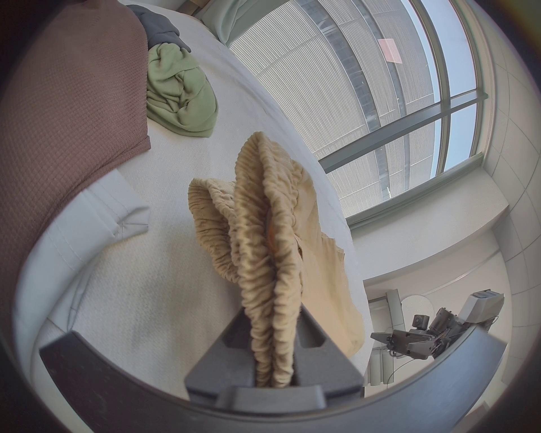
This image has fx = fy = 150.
> Which object, point (378, 117) or point (265, 104), has more distance to the camera?
Point (378, 117)
> Is it the case that point (369, 157) is closer to the camera than point (214, 108)?
No
> Work out how far point (294, 116) is from the camera's viewpoint. Give it in cm. No need to be exact.
Around 106cm
> How far is point (369, 171) from me, looking through this camera in cm? No need to be exact.
Around 143cm
> Estimate the true distance between point (195, 105) and point (214, 108). Give it in cm. No need to be exact.
Around 3cm
> depth from camera for point (195, 105)
Give it in cm. No need to be exact.
Around 11cm
> Find the distance between point (265, 104) and point (369, 157). Give it in cm. No need to be exact.
Around 134cm
